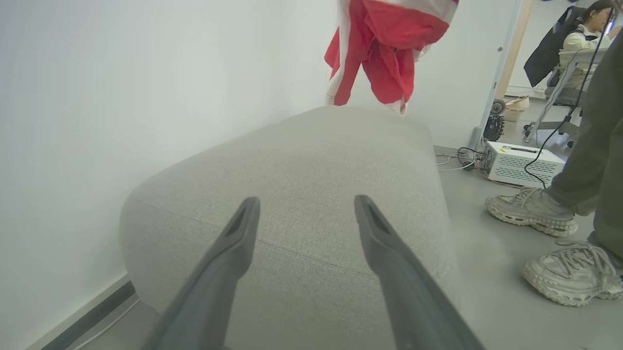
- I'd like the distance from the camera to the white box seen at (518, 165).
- Approximately 1.057 m
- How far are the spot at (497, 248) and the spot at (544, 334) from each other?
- Approximately 0.295 m
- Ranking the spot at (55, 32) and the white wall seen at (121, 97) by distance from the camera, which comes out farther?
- The white wall seen at (121, 97)
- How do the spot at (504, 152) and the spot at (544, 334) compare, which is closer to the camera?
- The spot at (544, 334)
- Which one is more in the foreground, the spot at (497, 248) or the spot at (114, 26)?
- The spot at (114, 26)
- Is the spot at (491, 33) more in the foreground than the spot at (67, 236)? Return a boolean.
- False
